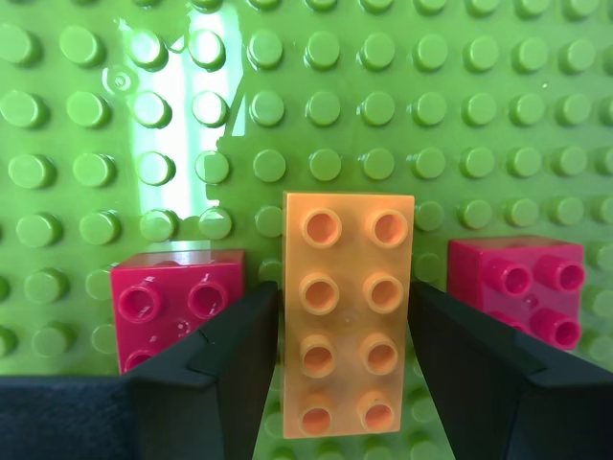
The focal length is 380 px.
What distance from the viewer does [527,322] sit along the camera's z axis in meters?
0.11

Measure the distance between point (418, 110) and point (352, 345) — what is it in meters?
0.07

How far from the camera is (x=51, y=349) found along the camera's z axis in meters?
0.11

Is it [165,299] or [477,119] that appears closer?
[165,299]

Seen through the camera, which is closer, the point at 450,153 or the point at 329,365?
the point at 329,365

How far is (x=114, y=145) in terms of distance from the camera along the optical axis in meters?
0.10

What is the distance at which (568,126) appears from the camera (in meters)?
0.12

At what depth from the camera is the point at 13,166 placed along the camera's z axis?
0.339ft

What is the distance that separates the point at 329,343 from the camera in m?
0.09

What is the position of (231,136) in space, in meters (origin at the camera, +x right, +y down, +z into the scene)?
(-0.023, -0.027, 0.109)

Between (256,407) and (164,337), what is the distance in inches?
1.17

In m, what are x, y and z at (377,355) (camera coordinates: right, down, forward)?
(0.017, 0.032, 0.097)

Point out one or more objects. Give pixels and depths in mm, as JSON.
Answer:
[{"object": "baseplate", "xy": [316, 106], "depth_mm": 109}, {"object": "yellow brick", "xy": [347, 320], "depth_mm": 95}]

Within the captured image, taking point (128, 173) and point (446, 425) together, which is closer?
point (446, 425)

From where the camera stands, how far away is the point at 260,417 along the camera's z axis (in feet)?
0.28

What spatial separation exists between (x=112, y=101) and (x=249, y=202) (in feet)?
0.15

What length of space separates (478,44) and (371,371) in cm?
9.9

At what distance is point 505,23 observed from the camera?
0.11 m
